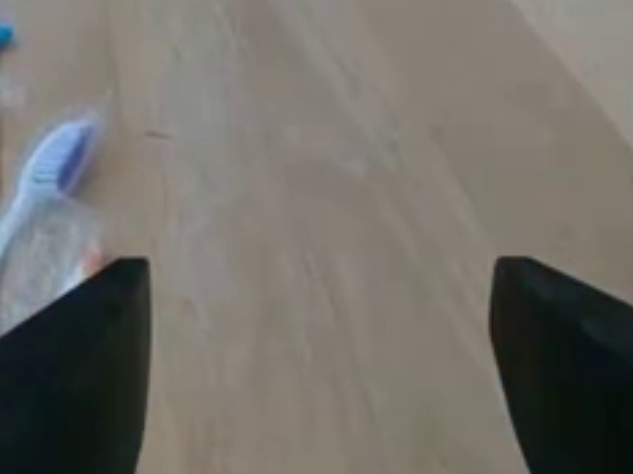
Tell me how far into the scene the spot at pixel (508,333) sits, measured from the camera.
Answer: Around 0.105 metres
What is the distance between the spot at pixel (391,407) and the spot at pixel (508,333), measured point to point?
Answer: Around 0.117 metres
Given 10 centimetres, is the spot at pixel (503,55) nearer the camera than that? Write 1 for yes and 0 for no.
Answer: 0
